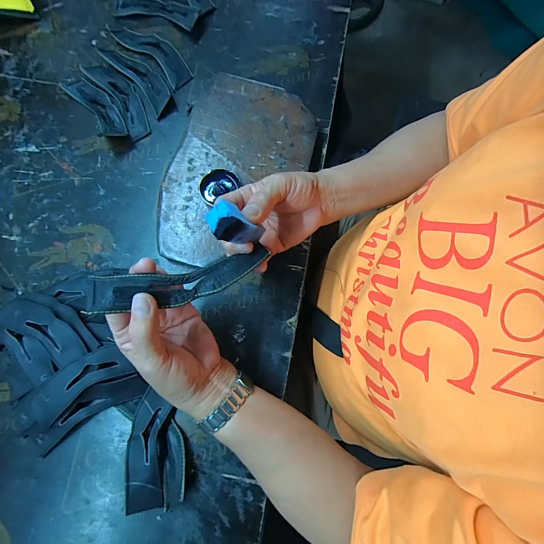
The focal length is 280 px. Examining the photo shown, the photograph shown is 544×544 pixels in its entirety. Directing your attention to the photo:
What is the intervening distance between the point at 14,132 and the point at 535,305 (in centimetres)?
60.9

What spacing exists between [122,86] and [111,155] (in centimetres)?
10.9

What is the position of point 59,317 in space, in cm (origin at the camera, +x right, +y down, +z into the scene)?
(-23.1, 4.9, 30.3)

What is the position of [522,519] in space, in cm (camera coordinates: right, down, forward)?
(12.5, 12.4, 13.9)

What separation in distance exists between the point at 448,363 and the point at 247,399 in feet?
0.570

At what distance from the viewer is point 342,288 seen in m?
0.335

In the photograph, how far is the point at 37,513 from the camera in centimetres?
29.0

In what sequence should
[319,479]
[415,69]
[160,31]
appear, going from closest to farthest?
1. [319,479]
2. [160,31]
3. [415,69]

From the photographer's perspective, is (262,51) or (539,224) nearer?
(539,224)

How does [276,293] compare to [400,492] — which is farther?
[276,293]

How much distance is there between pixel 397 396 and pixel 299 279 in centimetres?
16.8

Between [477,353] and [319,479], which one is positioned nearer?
[477,353]

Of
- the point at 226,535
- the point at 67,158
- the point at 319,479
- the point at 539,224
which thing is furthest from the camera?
the point at 67,158

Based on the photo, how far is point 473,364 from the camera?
164 millimetres

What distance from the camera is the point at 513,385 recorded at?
0.479 feet

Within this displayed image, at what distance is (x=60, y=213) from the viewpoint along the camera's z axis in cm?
37.0

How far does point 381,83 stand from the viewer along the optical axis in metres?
1.264

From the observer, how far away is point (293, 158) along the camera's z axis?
0.358 m

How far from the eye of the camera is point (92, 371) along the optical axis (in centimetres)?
28.7

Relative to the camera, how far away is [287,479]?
0.818 feet

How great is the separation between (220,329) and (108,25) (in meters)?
0.507

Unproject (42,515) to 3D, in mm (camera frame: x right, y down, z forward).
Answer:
(-239, 253, 290)

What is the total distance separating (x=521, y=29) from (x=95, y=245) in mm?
1744
